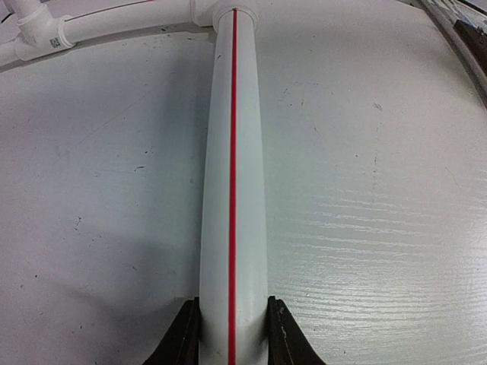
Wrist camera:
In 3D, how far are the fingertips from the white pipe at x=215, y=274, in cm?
2.2 cm.
